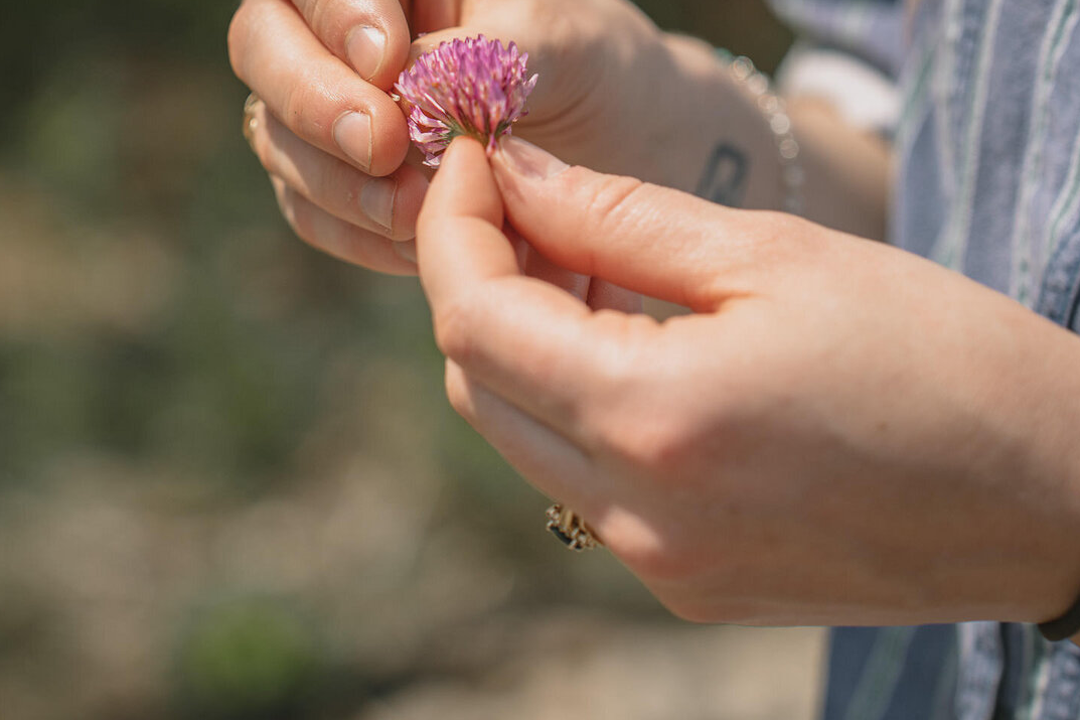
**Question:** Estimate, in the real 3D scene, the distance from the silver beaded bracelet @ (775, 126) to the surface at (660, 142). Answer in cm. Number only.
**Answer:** 3.9

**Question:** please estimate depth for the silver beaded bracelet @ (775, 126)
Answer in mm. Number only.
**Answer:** 345

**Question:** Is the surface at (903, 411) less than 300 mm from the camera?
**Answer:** Yep

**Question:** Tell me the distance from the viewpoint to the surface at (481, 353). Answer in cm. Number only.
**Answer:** 22.3

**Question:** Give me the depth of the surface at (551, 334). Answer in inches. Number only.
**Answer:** 8.6

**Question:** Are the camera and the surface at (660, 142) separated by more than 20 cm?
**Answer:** Yep

